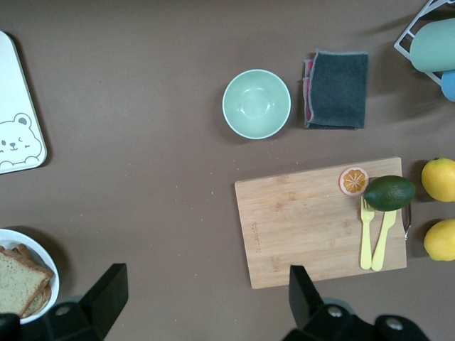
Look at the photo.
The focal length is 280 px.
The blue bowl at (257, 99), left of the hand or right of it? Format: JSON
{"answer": "right"}

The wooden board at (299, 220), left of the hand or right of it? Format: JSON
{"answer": "right"}

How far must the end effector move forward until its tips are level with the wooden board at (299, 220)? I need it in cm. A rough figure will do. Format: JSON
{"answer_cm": 39}

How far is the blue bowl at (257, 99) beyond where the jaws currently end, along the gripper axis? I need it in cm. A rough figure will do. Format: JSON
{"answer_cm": 37}

